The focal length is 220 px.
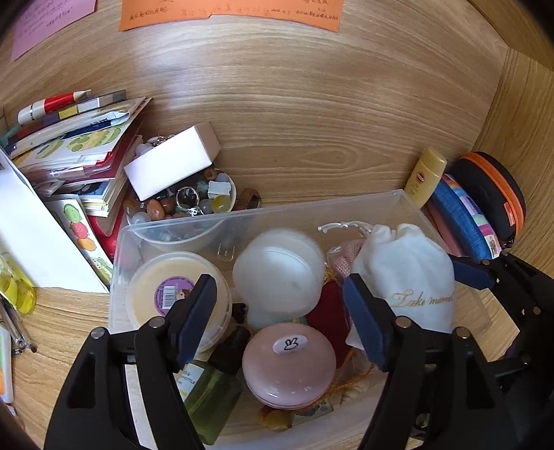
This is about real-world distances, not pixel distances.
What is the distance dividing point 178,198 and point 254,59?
14.4 cm

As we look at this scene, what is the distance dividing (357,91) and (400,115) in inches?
2.90

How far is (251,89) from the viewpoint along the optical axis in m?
0.184

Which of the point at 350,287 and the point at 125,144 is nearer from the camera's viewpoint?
the point at 350,287

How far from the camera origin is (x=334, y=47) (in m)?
0.160

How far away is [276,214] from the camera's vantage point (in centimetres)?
16.6

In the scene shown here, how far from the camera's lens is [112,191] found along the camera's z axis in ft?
0.430

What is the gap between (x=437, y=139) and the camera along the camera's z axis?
0.843 feet

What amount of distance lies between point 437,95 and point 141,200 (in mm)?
365

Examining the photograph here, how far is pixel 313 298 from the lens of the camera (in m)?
0.141

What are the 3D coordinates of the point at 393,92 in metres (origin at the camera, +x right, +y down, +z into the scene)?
(0.137, -0.155, 0.201)

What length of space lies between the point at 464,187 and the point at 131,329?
42.6 centimetres

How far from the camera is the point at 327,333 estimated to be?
0.499ft

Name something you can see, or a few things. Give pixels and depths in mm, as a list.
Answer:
- white jar [277,272]: 138 mm

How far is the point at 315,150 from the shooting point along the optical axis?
24.8cm

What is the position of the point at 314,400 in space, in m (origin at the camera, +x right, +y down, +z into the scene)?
(0.023, 0.110, 0.105)

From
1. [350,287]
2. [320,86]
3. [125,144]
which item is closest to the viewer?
[350,287]

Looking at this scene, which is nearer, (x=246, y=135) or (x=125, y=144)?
(x=125, y=144)
